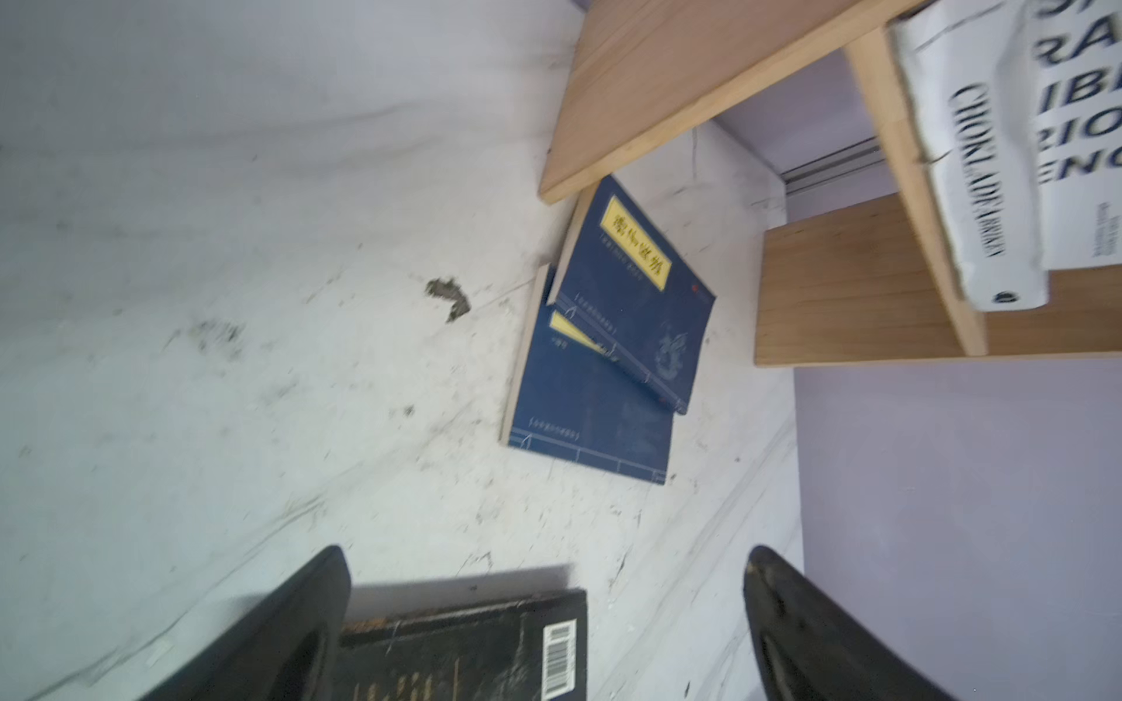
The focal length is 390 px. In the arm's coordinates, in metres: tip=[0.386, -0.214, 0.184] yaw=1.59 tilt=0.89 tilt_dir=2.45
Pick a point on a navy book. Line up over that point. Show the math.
Navy book: pixel (629, 293)
Going straight down, the gripper lands at: (362, 484)
Error right in the image ≈ 0.197 m
Error up in the image ≈ 0.131 m
Image right, in the arm's axes = (cos(yaw), sin(yaw)) = (cos(1.59), sin(1.59)) = (-0.019, 1.000)
Image up, in the arm's axes = (-sin(yaw), cos(yaw)) = (-1.000, -0.019)
Move = error right × image right + error up × image up = 0.197 × (-0.019, 1.000) + 0.131 × (-1.000, -0.019) = (-0.135, 0.195) m
Goal = tip + move = (0.386, -0.214) + (-0.135, 0.195) = (0.251, -0.019) m
Distance to move = √((-0.135)² + 0.195²) = 0.237 m
Lined up to begin with (within 0.02 m)? 0.237 ≥ 0.02, so no
